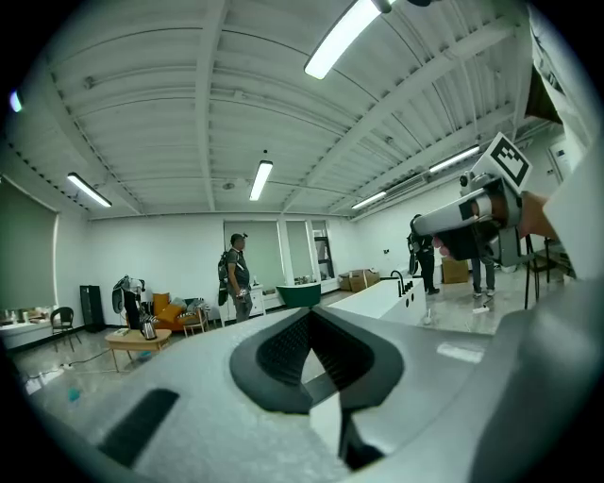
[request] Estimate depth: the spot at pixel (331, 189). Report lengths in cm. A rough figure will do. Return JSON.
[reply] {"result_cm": 366}
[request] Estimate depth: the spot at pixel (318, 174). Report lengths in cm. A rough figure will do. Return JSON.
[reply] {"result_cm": 259}
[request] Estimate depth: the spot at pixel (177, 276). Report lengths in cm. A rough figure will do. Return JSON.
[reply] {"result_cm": 271}
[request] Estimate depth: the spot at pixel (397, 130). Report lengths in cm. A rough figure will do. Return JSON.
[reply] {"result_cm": 175}
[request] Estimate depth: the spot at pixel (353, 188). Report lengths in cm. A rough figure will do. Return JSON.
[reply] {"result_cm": 375}
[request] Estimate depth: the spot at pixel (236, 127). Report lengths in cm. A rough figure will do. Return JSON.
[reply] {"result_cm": 145}
